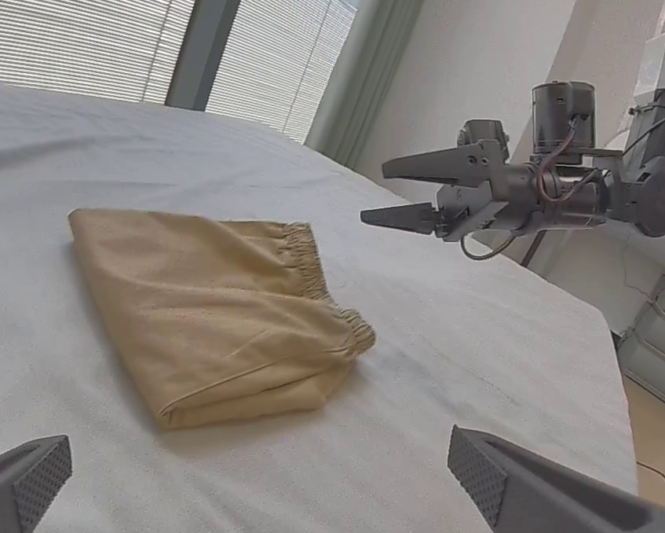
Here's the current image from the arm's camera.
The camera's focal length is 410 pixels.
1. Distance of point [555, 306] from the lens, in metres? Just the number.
0.931
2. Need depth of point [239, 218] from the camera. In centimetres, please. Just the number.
59.3
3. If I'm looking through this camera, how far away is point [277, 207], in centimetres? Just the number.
71.0
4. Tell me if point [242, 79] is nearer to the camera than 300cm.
yes
